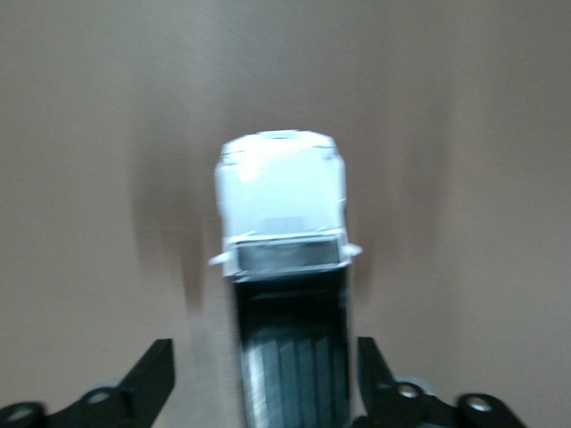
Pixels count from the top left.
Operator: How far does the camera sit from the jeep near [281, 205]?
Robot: 12.6 centimetres.
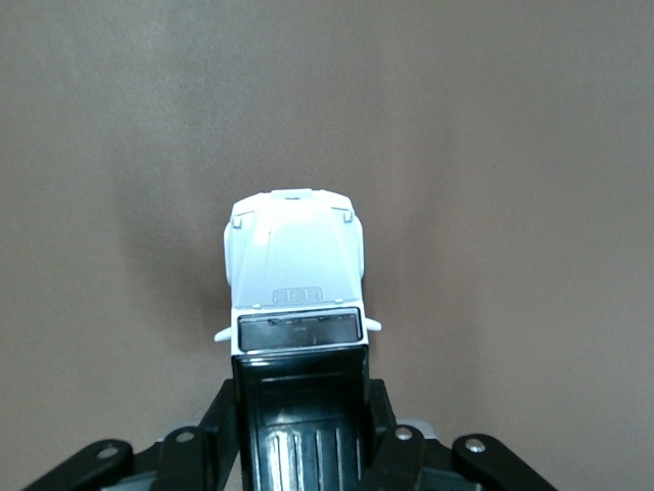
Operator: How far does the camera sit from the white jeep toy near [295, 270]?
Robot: 13.8 centimetres.
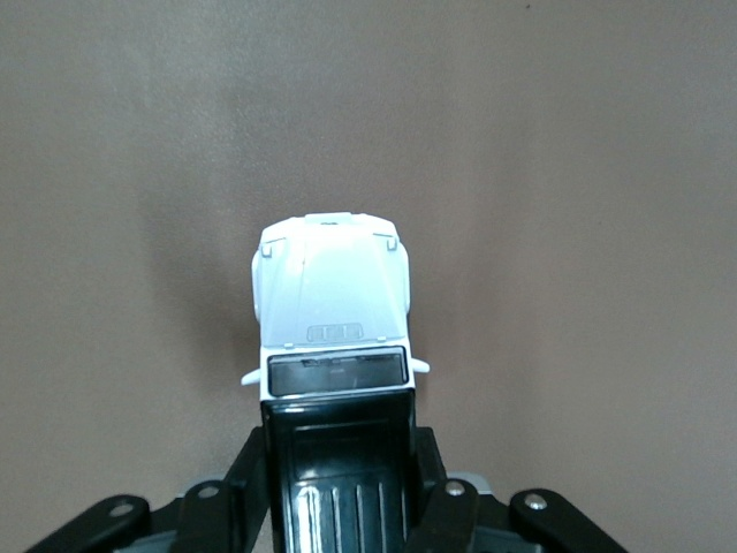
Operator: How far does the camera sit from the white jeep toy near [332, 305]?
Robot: 13.7 centimetres.
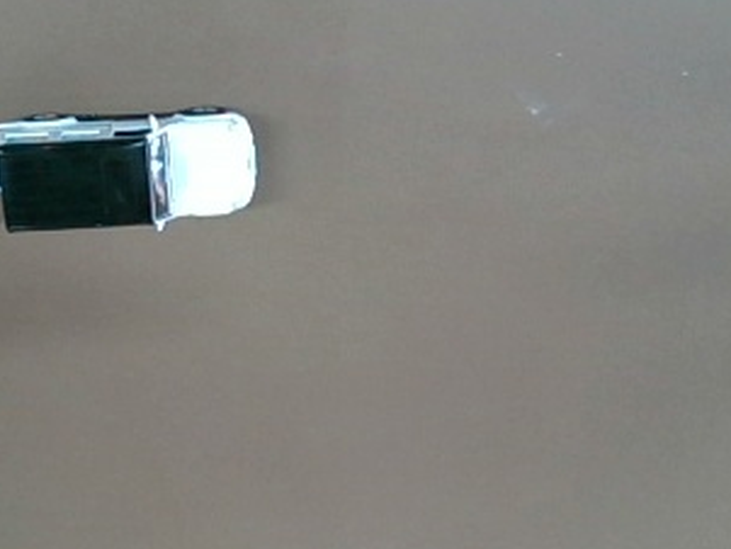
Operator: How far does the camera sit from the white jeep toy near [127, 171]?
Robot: 44.1 centimetres.
